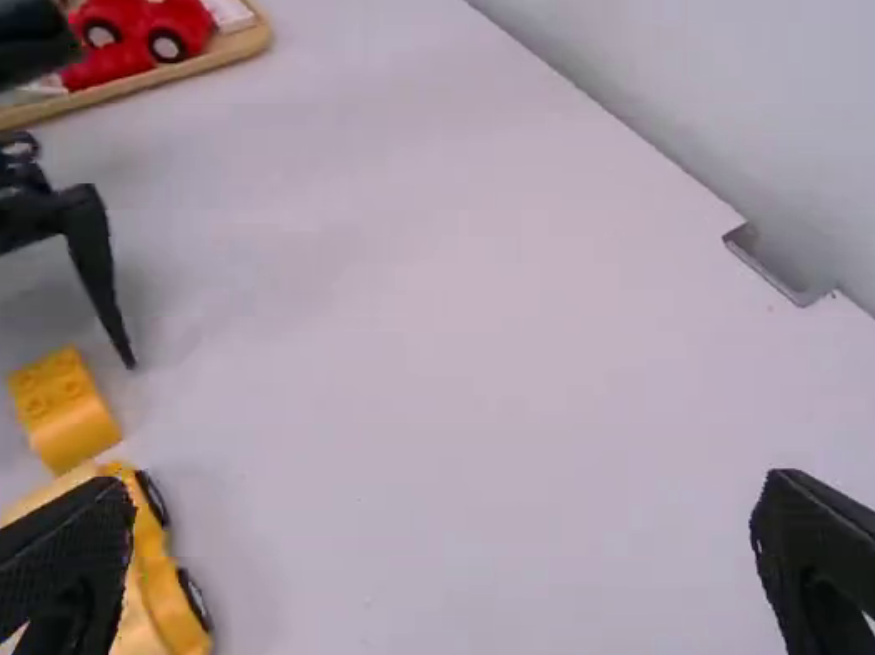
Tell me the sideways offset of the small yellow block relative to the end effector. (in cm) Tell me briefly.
17.2 cm left, approximately.
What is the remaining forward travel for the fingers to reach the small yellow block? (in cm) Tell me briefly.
About 16.2 cm.
